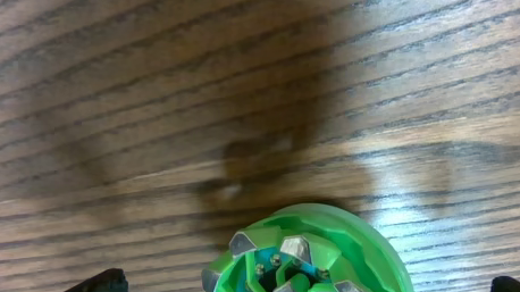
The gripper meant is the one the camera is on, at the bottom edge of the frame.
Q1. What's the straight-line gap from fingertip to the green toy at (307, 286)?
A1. The fingertips are 1.2 cm from the green toy at (307, 286).

